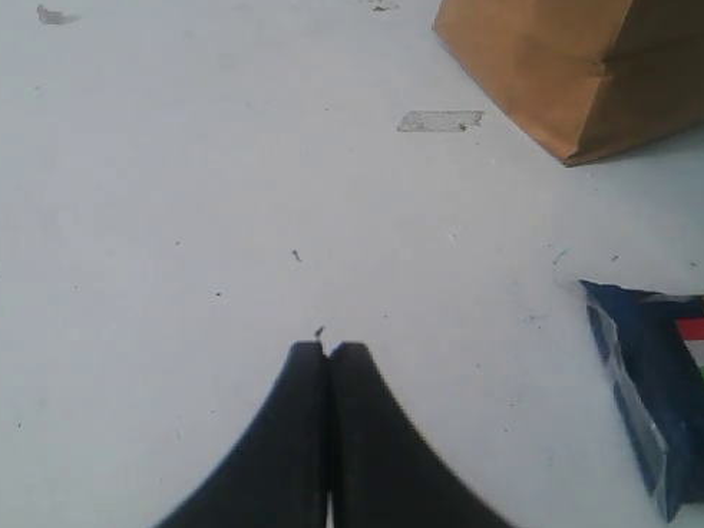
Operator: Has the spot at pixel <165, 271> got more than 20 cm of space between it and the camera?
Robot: Yes
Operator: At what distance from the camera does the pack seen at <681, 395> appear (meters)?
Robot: Approximately 0.25 m.
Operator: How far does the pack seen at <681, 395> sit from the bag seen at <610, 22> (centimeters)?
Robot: It's about 17 cm.
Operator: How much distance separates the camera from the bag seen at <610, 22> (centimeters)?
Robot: Its depth is about 32 cm.
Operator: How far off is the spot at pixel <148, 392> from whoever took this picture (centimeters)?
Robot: The spot at pixel <148, 392> sits about 26 cm away.
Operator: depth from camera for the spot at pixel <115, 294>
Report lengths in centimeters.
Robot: Depth: 29 cm.
